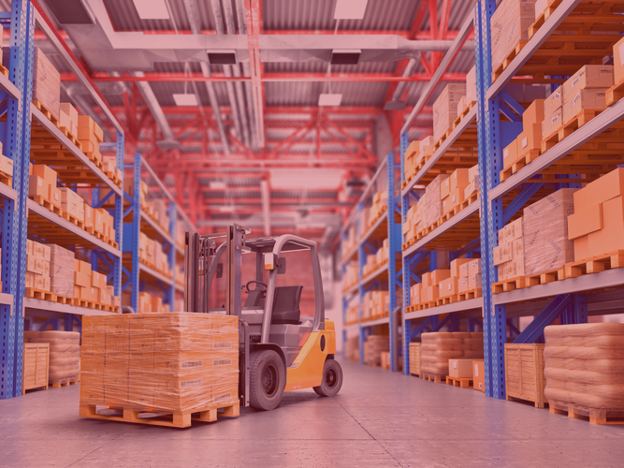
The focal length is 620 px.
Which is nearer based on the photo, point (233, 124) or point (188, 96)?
point (188, 96)

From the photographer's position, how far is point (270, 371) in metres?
6.43

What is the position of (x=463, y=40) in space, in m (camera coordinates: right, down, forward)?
(2.41, -3.08, 10.03)

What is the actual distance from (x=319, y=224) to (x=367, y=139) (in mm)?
8227

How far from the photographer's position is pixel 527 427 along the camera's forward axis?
16.2 feet

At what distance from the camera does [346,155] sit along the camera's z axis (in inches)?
833

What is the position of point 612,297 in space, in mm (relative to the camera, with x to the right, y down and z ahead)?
(3340, 705, 7103)

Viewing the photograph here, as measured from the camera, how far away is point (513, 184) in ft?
22.8

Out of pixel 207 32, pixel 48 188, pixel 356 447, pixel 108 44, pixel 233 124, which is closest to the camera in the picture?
pixel 356 447

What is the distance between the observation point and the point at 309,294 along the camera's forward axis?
3317 centimetres

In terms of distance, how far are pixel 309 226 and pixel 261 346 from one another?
82.4 ft

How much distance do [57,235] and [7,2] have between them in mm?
5299

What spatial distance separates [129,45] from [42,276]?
5221mm

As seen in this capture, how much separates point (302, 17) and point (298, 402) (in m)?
9.10

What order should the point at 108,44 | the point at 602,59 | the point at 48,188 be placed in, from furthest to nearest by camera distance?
1. the point at 108,44
2. the point at 48,188
3. the point at 602,59

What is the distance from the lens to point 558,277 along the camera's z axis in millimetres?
5918

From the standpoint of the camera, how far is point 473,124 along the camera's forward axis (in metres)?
8.61

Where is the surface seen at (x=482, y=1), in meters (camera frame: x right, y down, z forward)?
(2.21, -3.03, 8.20)

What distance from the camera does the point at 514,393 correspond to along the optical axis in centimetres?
693

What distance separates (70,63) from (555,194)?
7958 mm

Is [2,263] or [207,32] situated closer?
[2,263]

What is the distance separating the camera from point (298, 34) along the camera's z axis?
1193cm

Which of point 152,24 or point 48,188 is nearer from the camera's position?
point 48,188
